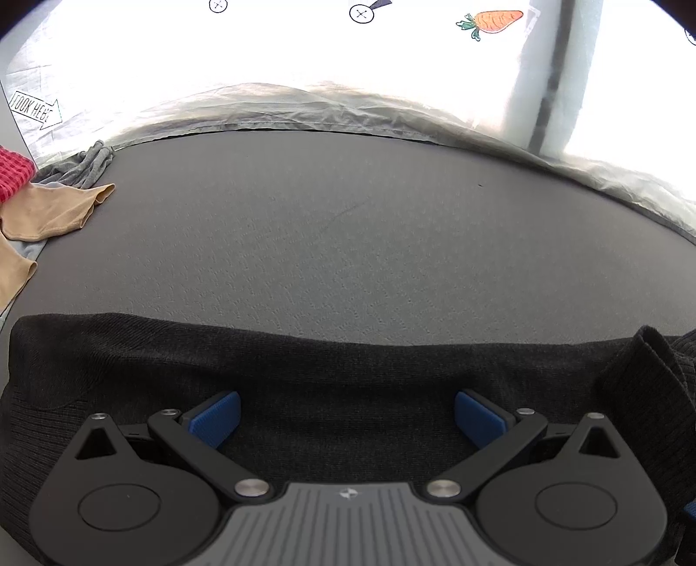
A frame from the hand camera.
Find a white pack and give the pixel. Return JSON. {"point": null}
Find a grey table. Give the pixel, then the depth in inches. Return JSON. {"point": [348, 235], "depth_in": 9.0}
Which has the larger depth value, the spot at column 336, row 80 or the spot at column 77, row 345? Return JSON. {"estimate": "spot at column 336, row 80"}
